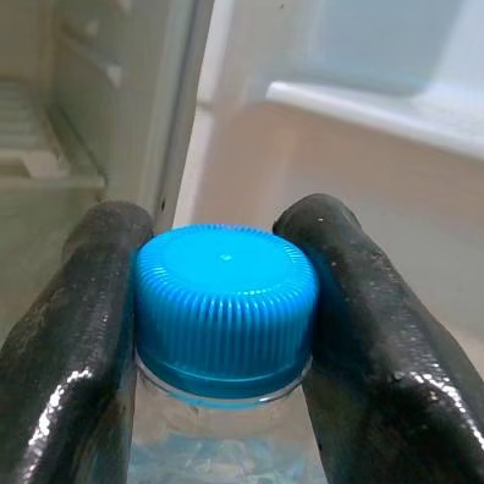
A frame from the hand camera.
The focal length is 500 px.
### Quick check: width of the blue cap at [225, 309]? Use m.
0.025 meters.

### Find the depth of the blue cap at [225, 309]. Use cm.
6.6 centimeters.

